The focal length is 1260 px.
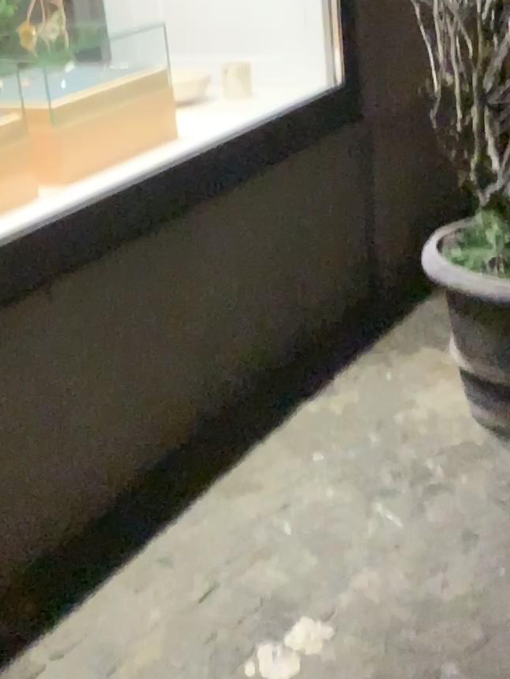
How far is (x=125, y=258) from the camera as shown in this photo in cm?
268

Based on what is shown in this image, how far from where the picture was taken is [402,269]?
386 cm

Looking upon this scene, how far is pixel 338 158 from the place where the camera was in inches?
139

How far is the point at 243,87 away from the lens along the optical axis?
142 inches

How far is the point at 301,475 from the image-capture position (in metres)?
2.81

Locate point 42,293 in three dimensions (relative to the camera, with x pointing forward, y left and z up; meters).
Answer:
(2.44, 0.41, 0.09)

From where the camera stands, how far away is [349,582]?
2.41 m

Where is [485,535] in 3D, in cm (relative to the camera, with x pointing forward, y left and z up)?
(256, -47, -40)

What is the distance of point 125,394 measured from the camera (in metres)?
2.74

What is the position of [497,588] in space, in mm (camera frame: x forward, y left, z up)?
(2377, -456, -469)

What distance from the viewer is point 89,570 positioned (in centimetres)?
254

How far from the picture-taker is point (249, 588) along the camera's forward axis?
2.39 meters
